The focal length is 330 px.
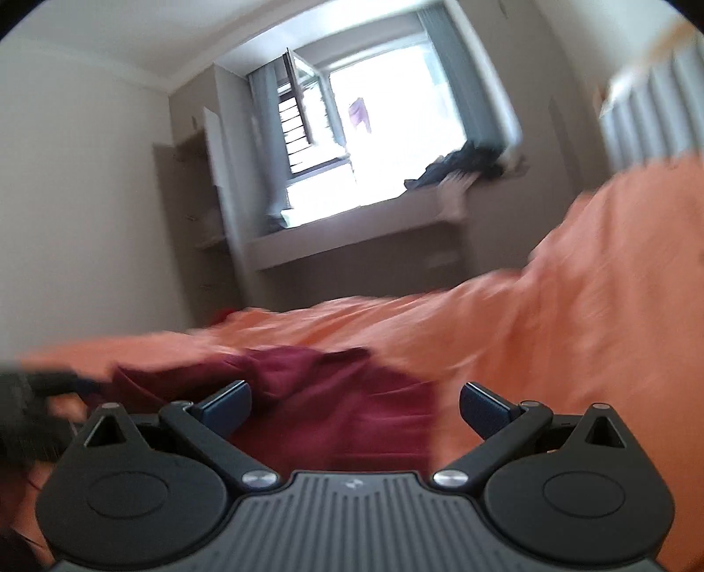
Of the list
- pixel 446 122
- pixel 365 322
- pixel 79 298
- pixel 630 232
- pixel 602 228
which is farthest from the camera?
pixel 446 122

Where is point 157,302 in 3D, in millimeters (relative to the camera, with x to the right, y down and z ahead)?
(-1368, -27, 1946)

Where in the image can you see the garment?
(335, 374)

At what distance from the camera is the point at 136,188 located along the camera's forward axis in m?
1.831

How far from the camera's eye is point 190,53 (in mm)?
1825

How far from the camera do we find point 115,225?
166.6cm

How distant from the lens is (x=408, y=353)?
0.386 meters

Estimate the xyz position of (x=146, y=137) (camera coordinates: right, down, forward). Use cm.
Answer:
(-163.3, -132.0, 190.0)

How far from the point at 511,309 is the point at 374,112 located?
107.58 inches

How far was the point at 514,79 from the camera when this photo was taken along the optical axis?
1.405 metres

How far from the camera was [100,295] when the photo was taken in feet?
5.035

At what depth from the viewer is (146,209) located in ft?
6.290

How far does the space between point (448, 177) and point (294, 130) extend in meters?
1.628

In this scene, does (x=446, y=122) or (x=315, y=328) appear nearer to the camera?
(x=315, y=328)

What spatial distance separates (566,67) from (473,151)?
901 mm

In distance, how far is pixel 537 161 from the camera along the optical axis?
149.6cm

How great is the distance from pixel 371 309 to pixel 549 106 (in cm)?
173.2

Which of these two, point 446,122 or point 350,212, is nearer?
point 350,212
